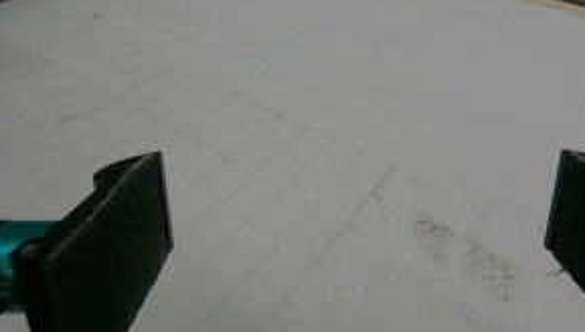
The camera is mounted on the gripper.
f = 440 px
The camera sees pixel [88, 280] at a depth of 7 centimetres.
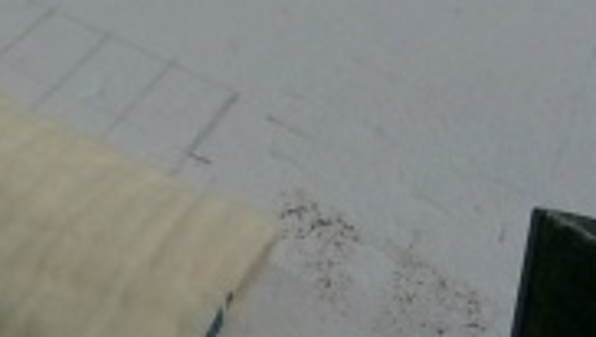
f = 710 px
The camera sees pixel [158, 312] at a depth of 14 centimetres.
